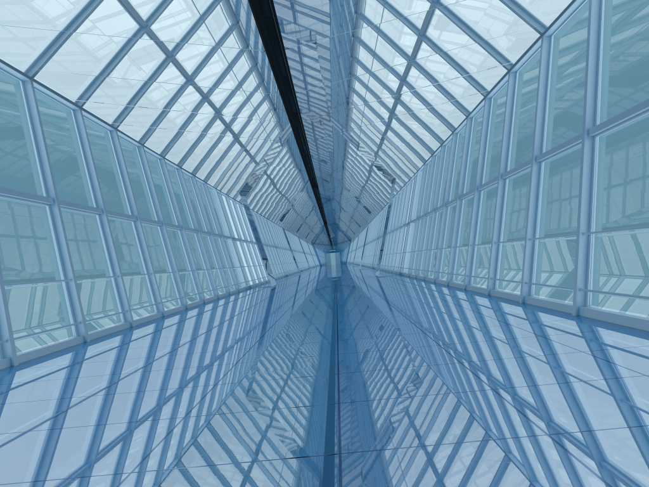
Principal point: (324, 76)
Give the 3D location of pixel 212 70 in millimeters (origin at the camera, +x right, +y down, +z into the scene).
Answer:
(-1688, -92, 8098)

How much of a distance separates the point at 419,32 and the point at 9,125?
38338mm

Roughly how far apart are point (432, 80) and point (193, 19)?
18.8 feet

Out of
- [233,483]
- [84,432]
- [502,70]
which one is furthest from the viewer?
[502,70]

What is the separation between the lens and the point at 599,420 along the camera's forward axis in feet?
8.96

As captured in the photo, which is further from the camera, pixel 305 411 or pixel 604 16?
pixel 604 16

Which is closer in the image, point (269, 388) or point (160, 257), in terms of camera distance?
point (269, 388)

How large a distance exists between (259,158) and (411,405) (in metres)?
12.4

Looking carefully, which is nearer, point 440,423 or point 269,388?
point 440,423

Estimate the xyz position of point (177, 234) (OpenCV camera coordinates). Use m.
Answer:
(-8.03, 8.65, 29.24)

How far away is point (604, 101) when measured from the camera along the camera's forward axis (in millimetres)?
35631

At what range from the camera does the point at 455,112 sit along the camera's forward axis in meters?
14.4

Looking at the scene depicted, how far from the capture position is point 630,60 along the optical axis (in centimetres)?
3881

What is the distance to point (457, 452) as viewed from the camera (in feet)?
8.12

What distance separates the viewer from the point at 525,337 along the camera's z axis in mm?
5318

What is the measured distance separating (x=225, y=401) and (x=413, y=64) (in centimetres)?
647

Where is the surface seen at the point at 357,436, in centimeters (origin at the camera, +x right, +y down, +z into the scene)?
(17, 189, 282)

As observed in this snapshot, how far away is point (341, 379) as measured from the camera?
13.7ft

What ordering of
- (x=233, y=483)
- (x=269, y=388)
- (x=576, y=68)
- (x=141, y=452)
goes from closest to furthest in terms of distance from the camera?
(x=233, y=483), (x=141, y=452), (x=269, y=388), (x=576, y=68)

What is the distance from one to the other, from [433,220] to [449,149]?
539 inches

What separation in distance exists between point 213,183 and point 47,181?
1404 centimetres

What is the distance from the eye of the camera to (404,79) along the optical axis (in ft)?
33.0

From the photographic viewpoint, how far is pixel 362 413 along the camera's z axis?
3.23 metres
